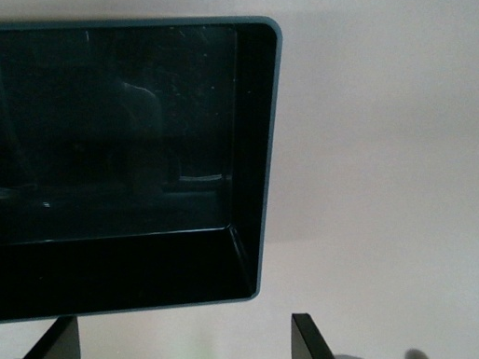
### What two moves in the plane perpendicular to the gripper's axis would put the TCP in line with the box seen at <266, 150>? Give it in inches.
2in to the right; 3in up

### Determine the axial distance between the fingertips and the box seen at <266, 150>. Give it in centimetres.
11cm

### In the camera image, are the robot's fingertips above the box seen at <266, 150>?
no

